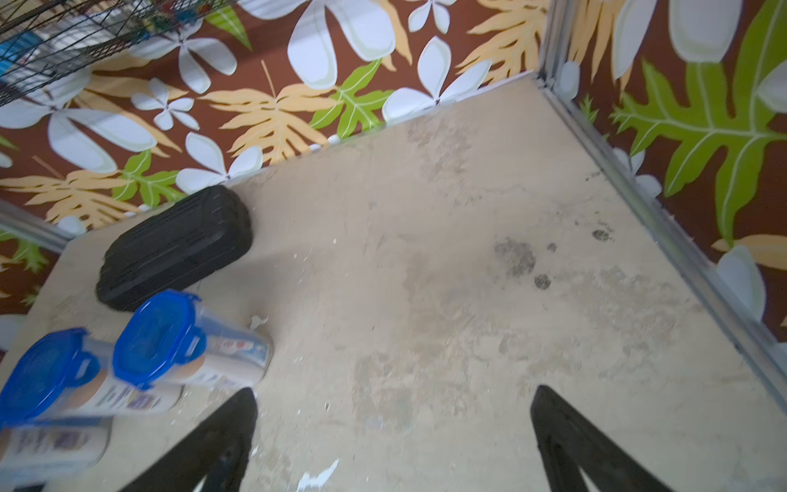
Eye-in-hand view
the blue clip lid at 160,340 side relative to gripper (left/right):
left
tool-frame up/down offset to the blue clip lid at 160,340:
down by 0.11 meters
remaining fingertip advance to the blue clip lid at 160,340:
0.14 meters
